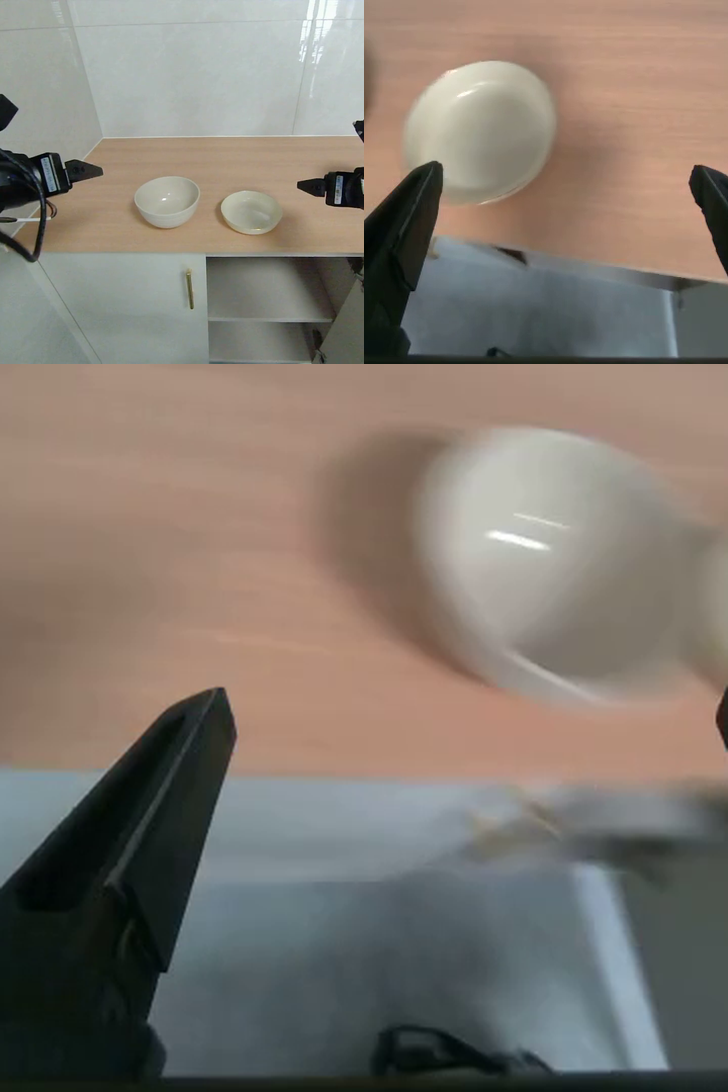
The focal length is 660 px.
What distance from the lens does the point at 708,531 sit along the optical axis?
0.39 m

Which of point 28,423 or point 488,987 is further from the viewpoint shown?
point 488,987

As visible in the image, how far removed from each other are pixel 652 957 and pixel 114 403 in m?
0.93

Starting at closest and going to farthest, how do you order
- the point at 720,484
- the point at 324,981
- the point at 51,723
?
1. the point at 51,723
2. the point at 720,484
3. the point at 324,981

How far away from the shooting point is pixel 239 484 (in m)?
0.31

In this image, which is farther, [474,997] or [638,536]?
[474,997]

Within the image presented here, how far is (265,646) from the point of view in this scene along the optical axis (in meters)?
0.28

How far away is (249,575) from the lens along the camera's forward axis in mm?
293

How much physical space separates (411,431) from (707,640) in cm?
19.8

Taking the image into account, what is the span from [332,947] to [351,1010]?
0.314ft

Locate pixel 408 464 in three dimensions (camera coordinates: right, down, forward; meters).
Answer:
(0.024, -0.136, 0.341)

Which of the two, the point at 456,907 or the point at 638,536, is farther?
the point at 456,907

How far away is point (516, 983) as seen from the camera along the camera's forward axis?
105.7cm

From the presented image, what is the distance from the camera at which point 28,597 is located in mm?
264

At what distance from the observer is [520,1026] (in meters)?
1.04

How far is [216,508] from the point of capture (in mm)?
300

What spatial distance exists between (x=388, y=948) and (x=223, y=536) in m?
0.86

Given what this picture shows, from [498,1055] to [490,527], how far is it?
36.81 inches

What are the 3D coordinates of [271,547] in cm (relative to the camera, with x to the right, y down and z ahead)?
(-4.0, -8.1, 30.1)

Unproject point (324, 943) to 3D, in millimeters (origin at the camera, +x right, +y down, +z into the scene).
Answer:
(-57, 328, 1011)

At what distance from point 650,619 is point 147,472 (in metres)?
0.24

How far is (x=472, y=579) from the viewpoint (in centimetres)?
32.3

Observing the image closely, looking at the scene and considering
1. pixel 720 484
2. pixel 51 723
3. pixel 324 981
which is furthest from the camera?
pixel 324 981
